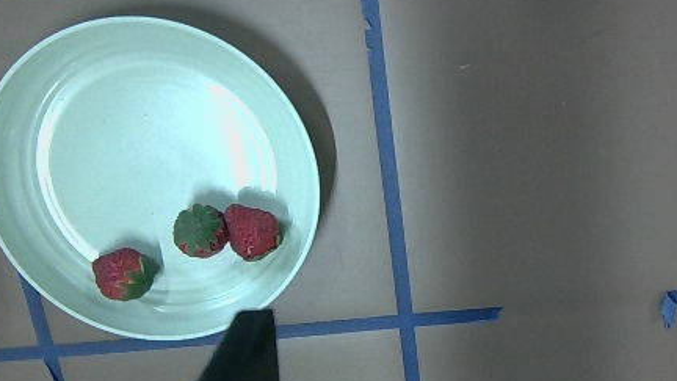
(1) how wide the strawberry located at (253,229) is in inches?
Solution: 1.1
